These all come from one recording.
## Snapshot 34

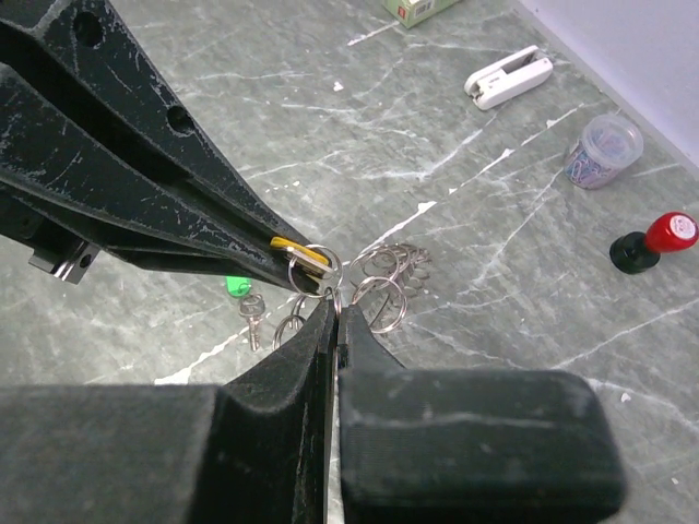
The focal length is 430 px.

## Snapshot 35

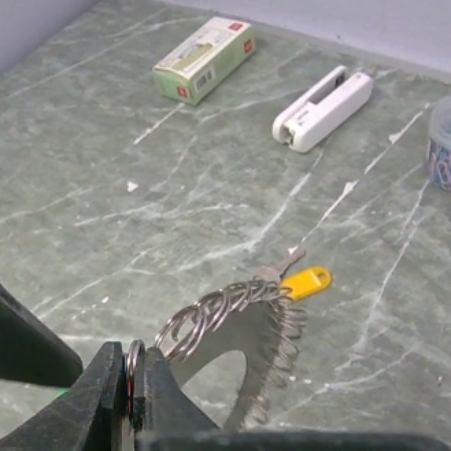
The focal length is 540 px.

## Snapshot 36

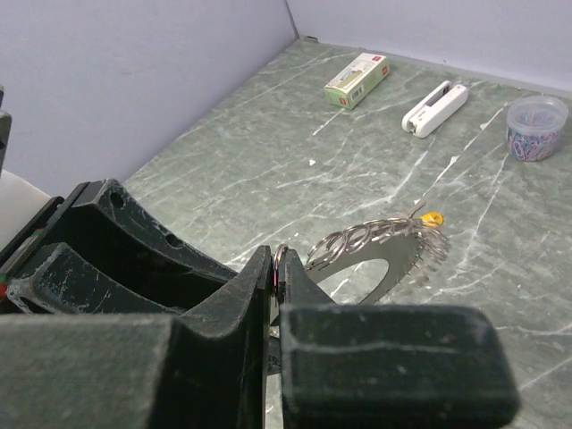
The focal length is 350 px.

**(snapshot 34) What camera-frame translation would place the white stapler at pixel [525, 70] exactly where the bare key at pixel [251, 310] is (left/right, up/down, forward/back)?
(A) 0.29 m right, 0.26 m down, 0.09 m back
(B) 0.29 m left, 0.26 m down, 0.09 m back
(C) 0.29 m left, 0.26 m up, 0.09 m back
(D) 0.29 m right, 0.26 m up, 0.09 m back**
(B)

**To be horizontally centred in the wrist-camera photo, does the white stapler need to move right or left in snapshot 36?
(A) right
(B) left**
(B)

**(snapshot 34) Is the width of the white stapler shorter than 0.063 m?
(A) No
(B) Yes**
(B)

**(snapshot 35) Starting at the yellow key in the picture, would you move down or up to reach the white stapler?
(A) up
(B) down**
(A)

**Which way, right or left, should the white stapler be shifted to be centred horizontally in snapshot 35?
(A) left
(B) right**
(A)

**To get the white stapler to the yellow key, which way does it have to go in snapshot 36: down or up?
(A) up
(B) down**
(B)

